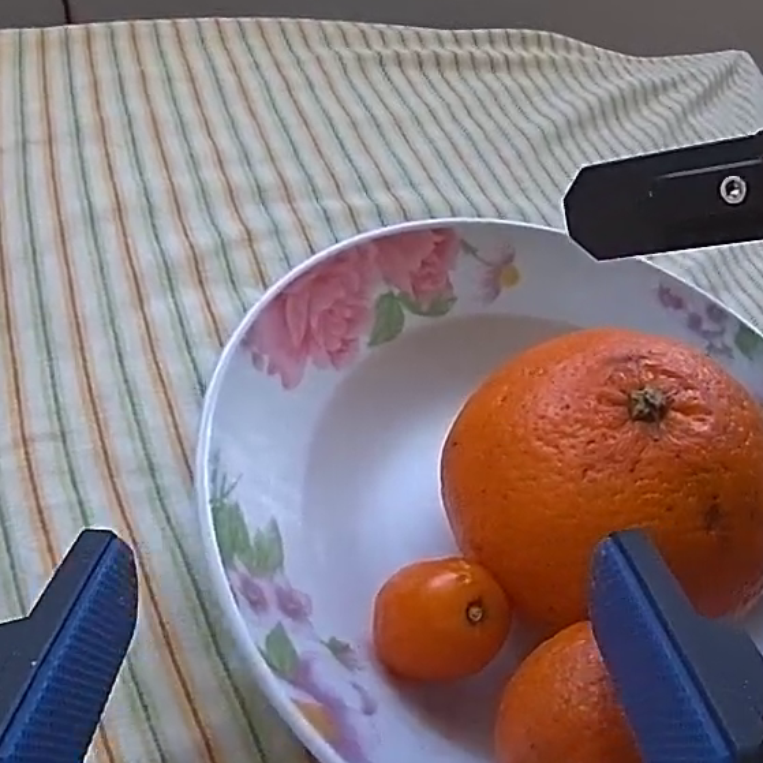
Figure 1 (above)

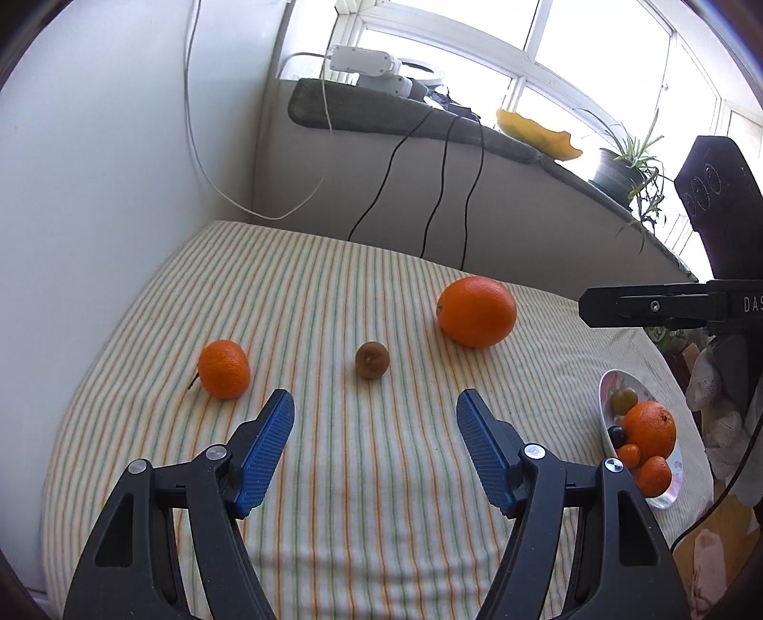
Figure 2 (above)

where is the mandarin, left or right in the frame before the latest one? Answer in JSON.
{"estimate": "right"}
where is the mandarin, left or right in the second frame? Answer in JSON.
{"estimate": "left"}
